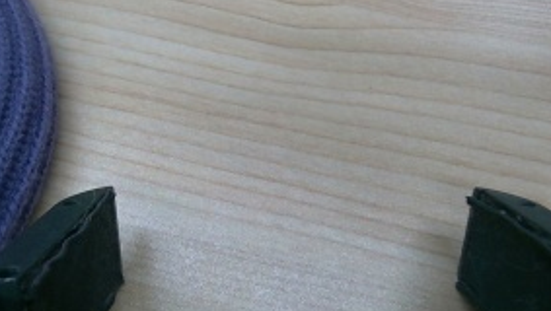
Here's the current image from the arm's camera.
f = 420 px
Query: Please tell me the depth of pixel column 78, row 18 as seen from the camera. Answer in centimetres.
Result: 14
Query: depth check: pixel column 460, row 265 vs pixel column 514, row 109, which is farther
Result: pixel column 514, row 109
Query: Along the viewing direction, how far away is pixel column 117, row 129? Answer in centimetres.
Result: 12
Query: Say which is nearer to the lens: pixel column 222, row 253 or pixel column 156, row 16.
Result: pixel column 222, row 253
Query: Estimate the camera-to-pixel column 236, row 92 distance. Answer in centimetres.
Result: 12
